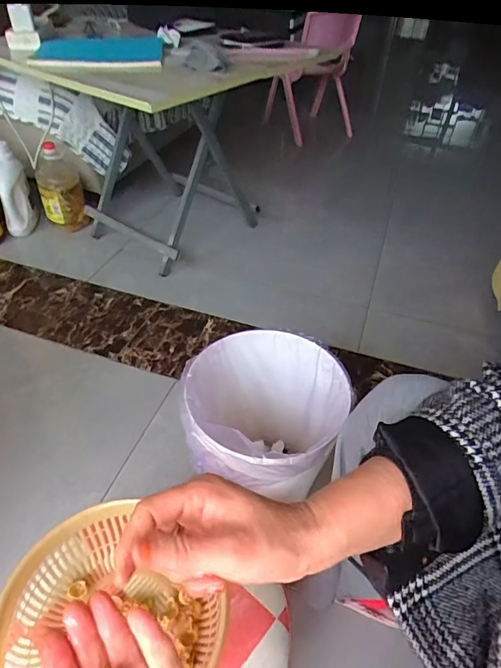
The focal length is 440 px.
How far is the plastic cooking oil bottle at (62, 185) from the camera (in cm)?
140.8
